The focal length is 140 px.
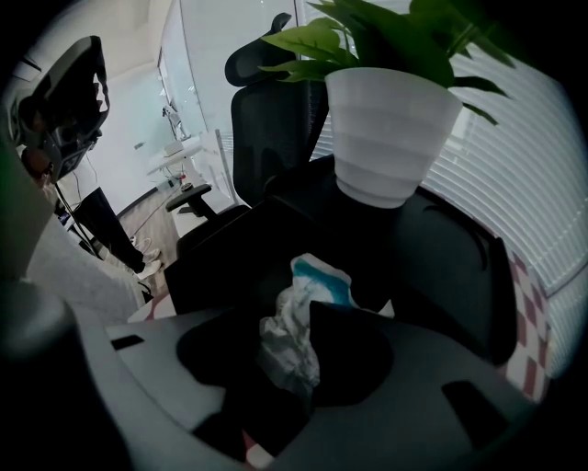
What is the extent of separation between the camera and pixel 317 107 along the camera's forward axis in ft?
0.785

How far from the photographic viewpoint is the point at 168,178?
1536 millimetres

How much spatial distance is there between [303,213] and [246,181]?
1.798 feet

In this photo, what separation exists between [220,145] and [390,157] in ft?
2.490

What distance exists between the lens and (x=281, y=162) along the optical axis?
15.59 inches

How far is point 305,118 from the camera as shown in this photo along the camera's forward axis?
0.283m

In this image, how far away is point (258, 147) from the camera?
441 mm

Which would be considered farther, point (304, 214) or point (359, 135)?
point (304, 214)

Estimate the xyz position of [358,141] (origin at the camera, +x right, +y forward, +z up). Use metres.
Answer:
(0.048, 0.078, 0.063)

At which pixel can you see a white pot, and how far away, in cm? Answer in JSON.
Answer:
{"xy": [390, 139], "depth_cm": 6.3}

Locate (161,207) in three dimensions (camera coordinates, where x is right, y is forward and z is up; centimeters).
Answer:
(-203.7, 175.5, 43.5)

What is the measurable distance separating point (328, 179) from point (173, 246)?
1.678m

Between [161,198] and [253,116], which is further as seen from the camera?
[161,198]

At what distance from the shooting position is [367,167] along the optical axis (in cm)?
8.7

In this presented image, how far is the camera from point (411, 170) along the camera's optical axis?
0.072 metres

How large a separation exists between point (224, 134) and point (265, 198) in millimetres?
1031

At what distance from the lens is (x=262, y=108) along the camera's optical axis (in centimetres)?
35.7

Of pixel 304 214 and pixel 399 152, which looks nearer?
pixel 399 152

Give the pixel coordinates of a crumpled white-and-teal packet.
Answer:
(312, 290)
